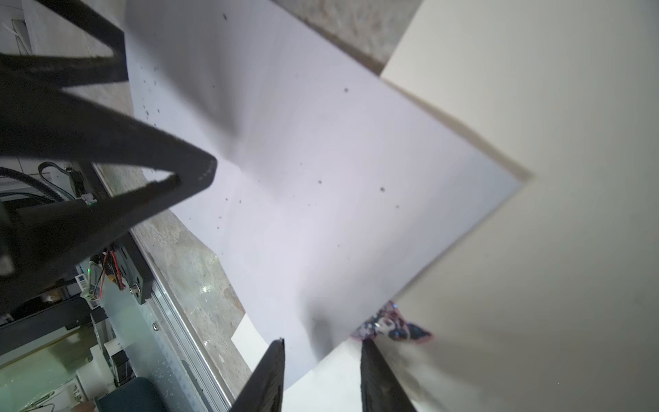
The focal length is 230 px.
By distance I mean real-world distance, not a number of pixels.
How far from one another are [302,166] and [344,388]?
0.100 metres

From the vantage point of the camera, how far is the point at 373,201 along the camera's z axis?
0.071 m

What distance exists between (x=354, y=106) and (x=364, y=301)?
62 mm

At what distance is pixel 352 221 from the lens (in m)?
0.078

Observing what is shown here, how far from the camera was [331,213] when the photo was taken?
3.22 inches

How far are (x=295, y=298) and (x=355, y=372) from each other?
0.132ft

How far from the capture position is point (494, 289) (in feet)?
0.201

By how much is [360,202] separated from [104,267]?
346 mm

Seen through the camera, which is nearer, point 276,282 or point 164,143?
point 164,143

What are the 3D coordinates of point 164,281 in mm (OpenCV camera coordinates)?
(-159, 57, 239)

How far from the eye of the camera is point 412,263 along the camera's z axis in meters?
0.071

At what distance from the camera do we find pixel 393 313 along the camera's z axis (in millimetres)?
82

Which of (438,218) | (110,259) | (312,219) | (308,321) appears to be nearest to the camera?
(438,218)

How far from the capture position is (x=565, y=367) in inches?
2.23

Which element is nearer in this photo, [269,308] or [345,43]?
[345,43]

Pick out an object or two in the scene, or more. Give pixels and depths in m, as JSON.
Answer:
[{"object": "letter", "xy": [339, 179], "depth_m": 0.075}, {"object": "envelope", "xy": [553, 215], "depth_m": 0.050}]

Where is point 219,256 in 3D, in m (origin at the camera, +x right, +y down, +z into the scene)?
(-0.062, 0.020, 0.145)

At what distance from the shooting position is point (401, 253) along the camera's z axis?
7.3cm
